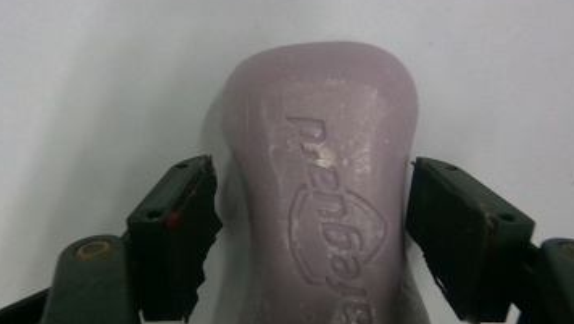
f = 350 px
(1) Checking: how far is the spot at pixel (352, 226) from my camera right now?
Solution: 7.8 centimeters
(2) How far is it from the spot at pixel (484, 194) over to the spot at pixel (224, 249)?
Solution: 7.5 centimeters
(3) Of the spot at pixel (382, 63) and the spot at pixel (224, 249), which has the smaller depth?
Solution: the spot at pixel (382, 63)
